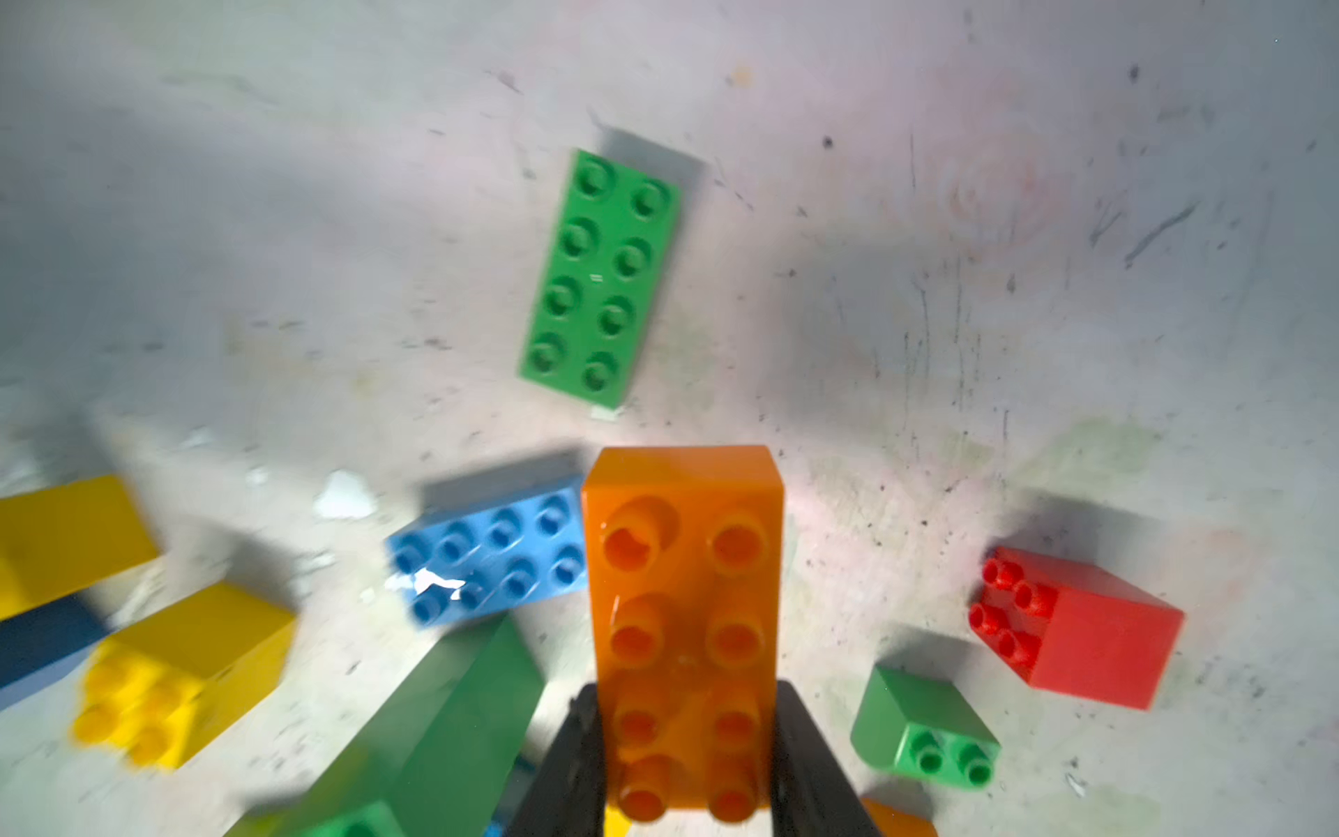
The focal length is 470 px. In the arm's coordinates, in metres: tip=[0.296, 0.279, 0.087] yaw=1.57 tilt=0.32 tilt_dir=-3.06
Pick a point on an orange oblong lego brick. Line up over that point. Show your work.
Orange oblong lego brick: at (685, 622)
Spot straight below the gripper: (679, 702)
Offset right in the image ≈ 0.001 m
Offset up in the image ≈ 0.024 m
Image right, in the arm's axes = (cos(yaw), sin(yaw)) = (cos(1.57), sin(1.57)) = (0.001, 1.000)
Image up, in the arm's axes = (-sin(yaw), cos(yaw)) = (-1.000, 0.001)
Move = offset right · image right + offset up · image up = 0.001 · (0.001, 1.000) + 0.024 · (-1.000, 0.001) = (-0.024, 0.001) m
New position = tip + move = (0.296, 0.279) + (-0.024, 0.001) = (0.272, 0.280) m
Distance to move = √((-0.024)² + 0.001²) = 0.024 m
Lined up to begin with (within 0.02 m)? 0.024 ≥ 0.02, so no
